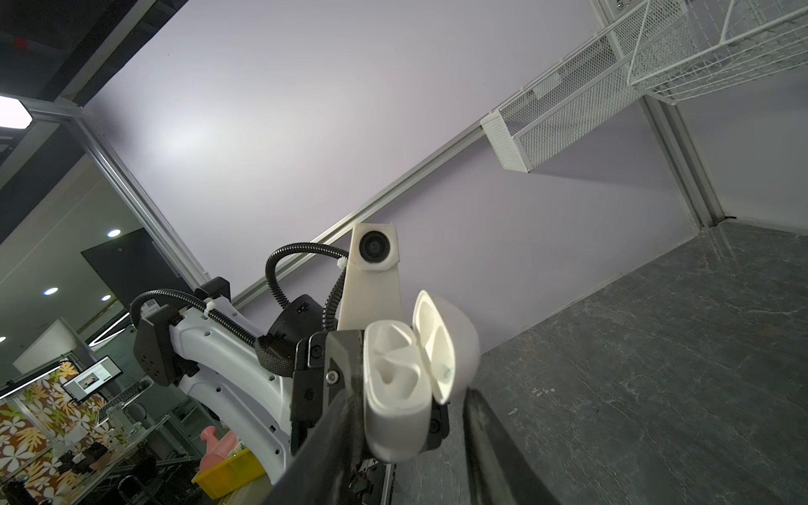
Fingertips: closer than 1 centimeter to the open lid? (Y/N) N
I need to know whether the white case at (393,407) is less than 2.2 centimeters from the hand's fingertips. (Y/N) Y
